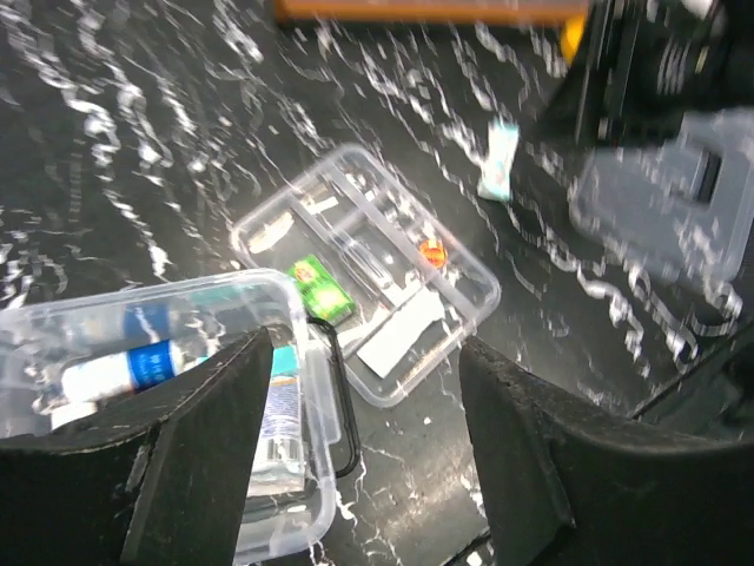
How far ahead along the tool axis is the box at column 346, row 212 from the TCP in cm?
25.7 cm ahead.
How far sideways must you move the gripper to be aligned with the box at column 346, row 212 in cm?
That's 2.1 cm to the left.
